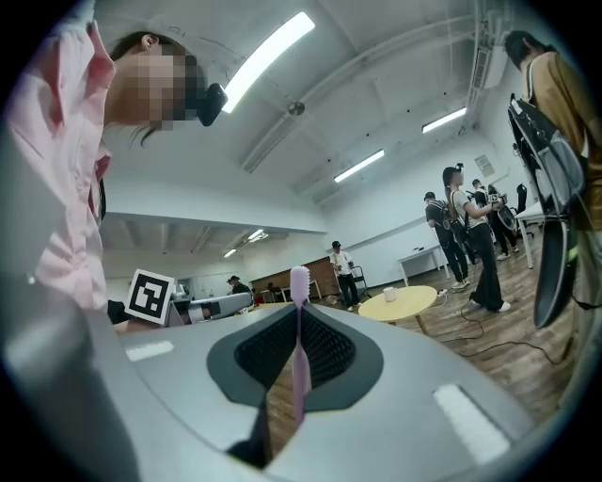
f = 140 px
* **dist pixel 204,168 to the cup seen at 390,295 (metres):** 2.77
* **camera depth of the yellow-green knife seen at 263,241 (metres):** not in the image
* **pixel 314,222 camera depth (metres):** 3.82
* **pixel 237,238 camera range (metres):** 5.48
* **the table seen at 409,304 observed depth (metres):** 0.69
